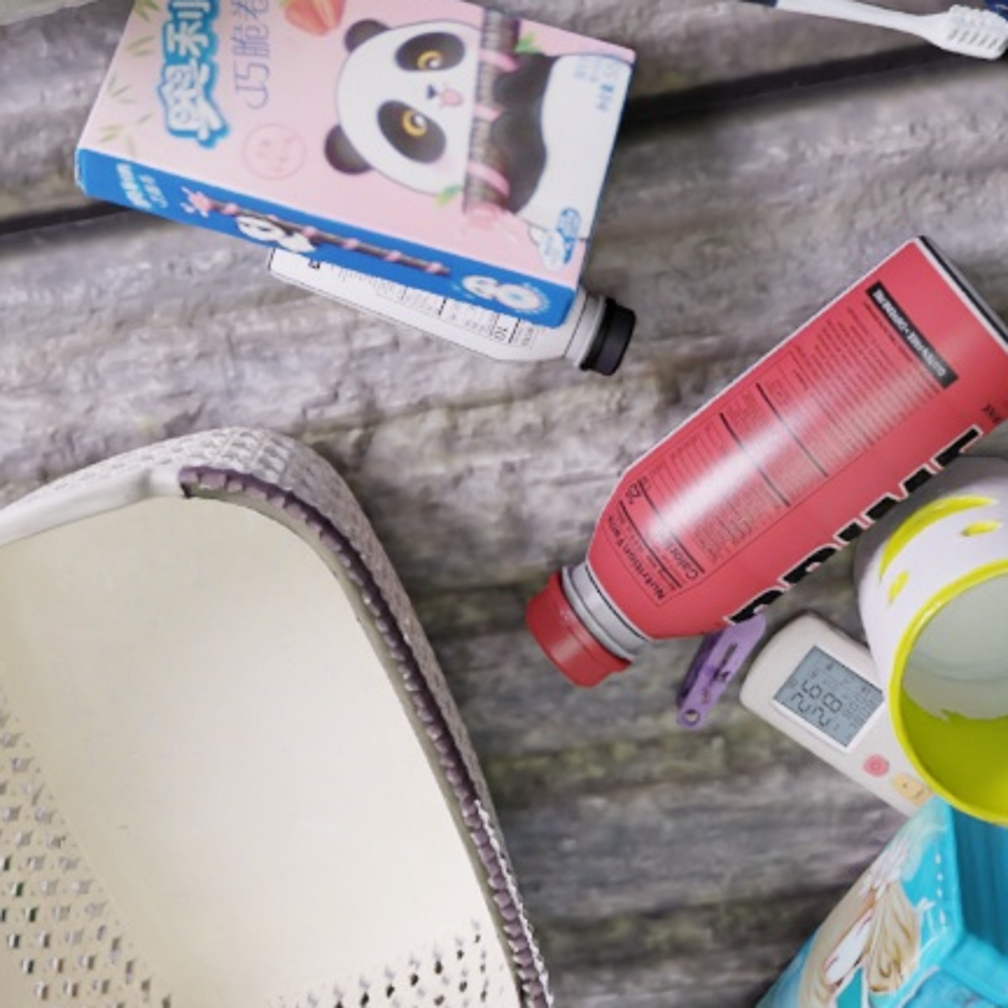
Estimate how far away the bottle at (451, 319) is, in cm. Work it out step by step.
Edge pixels: (270, 270), (636, 326)
Physical size ~ 11.8 cm
Apparent size = sqrt((636 - 270)**2 + (326 - 270)**2) = 370 px
Focal length ~ 2140 px
Depth = focal length * physical size / apparent size = 2140 * 11.8 / 370 = 68.2 cm
